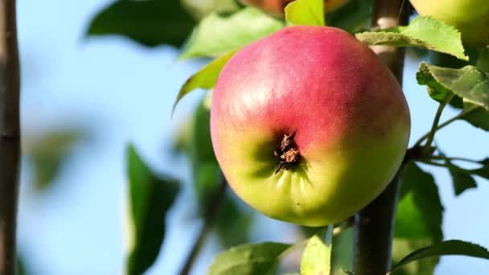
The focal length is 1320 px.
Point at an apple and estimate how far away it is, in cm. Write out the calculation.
Pixel: (309, 125)
Endpoints: (238, 51), (376, 194)
Span in the image = √((376 − 238)² + (194 − 51)²) = 199 px
Actual span ≈ 7.3 cm
Depth = focal length × actual span / span in the image = 1320 × 7.3 / 199 = 48.4 cm
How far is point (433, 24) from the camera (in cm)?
49.5
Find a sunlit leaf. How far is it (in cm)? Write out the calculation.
Pixel: (419, 36)
Endpoints: (356, 34), (461, 39)
Span in the image = √((461 − 356)² + (39 − 34)²) = 105 px
Actual span ≈ 3.9 cm
Depth = focal length × actual span / span in the image = 1320 × 3.9 / 105 = 49.0 cm
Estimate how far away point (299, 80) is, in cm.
47.8
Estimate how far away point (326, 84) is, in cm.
47.8
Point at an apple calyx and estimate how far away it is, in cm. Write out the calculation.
Pixel: (287, 153)
Endpoints: (285, 169), (292, 133)
Span in the image = √((292 − 285)² + (169 − 133)²) = 37 px
Actual span ≈ 1.4 cm
Depth = focal length × actual span / span in the image = 1320 × 1.4 / 37 = 49.9 cm
